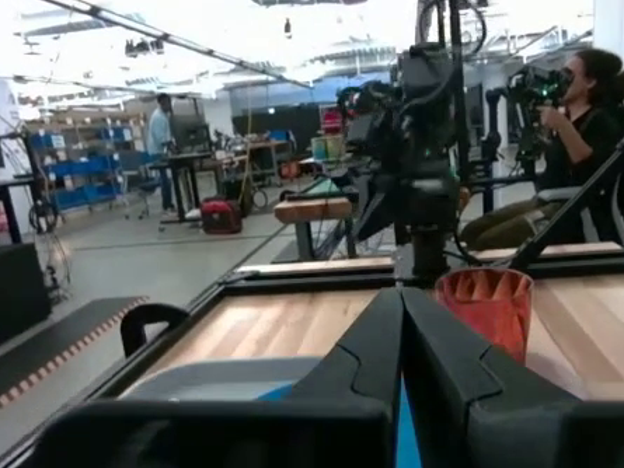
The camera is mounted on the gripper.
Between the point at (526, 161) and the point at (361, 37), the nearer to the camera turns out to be the point at (526, 161).
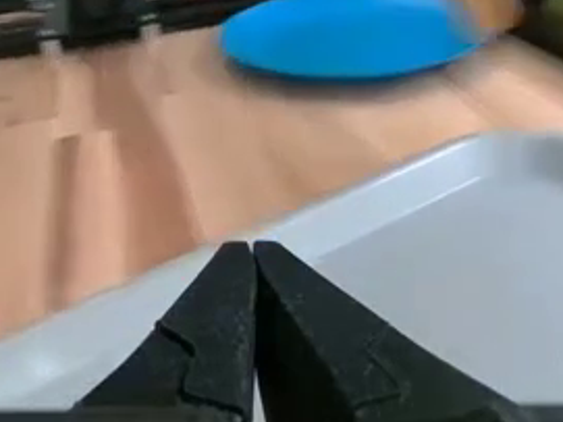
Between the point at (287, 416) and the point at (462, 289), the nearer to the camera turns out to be the point at (287, 416).
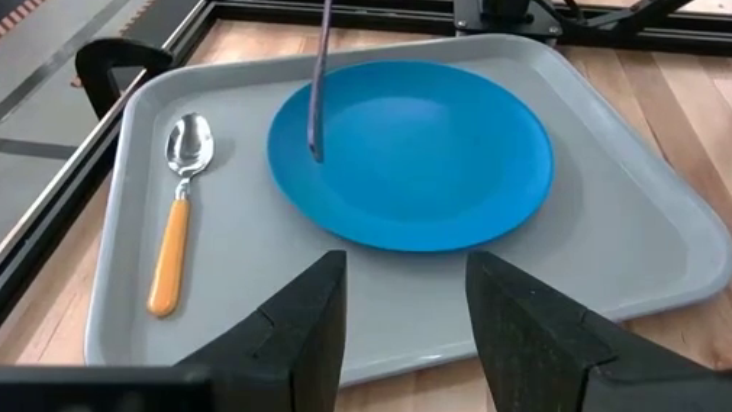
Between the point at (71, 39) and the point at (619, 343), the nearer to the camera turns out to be the point at (619, 343).
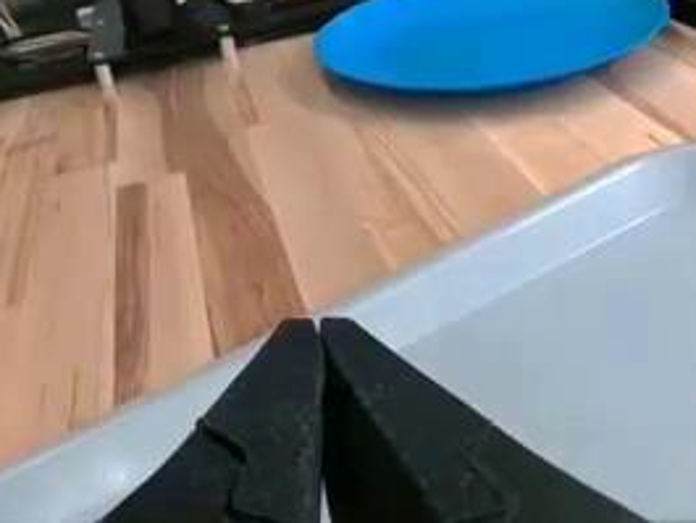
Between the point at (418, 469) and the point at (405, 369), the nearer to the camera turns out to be the point at (418, 469).
